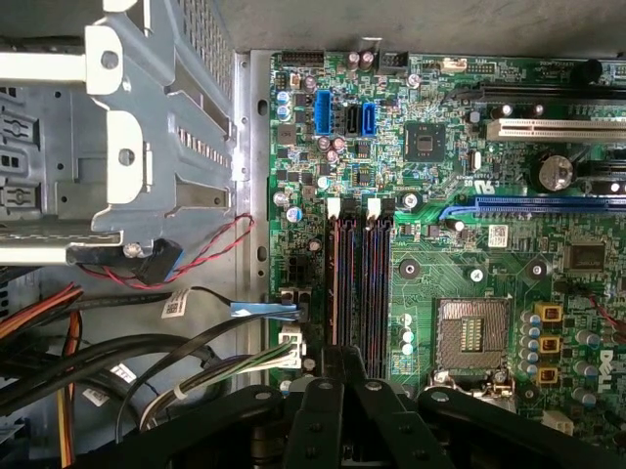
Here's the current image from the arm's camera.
The range from the camera to the spot at <66, 16> is one hundred eighty millimetres.
In the real scene, the spot at <514, 105> and the spot at <214, 421> are separated by two hundred fourteen millimetres, point to point.
Checking the spot at <110, 200> against the spot at <512, 403>, the one with less depth is the spot at <110, 200>.
Measured point to point, the spot at <110, 200> and the spot at <420, 57> are one hundred ninety-four millimetres apart.
Seen from the camera, the spot at <514, 105> lies at a depth of two hundred eleven millimetres.
Measured point to point, the spot at <512, 403> and the spot at <188, 452> are two hundred nine millimetres apart.
The spot at <214, 421> lies at roughly ninety-three millimetres from the camera.
The range from the camera to the spot at <188, 452> is eighty-three millimetres.
